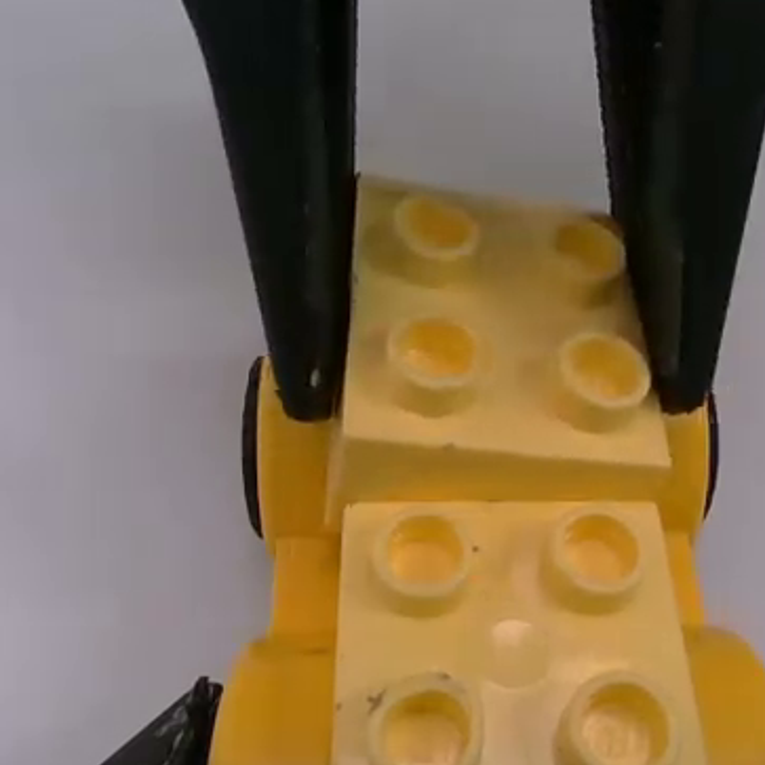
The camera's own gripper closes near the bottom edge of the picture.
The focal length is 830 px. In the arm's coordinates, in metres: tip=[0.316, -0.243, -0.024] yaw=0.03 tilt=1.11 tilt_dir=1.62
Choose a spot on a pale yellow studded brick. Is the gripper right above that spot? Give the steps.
Pale yellow studded brick: pixel (515, 645)
Where the gripper would land: (473, 730)
Offset right in the picture ≈ 0.005 m
Offset up in the picture ≈ 0.000 m
Picture right, in the arm's axes = (cos(yaw), sin(yaw)) = (cos(0.03), sin(0.03)) = (1.000, 0.030)
Picture up, in the arm's axes = (-sin(yaw), cos(yaw)) = (-0.030, 1.000)
Move = offset right × picture right + offset up × picture up = 0.005 × (1.000, 0.030) + 0.000 × (-0.030, 1.000) = (0.005, 0.000) m
Goal = tip + move = (0.316, -0.243) + (0.005, 0.000) = (0.321, -0.243) m
Length of the move = √(0.005² + 0.000²) = 0.005 m
Lined up (within 0.02 m)? 0.005 < 0.02, so yes
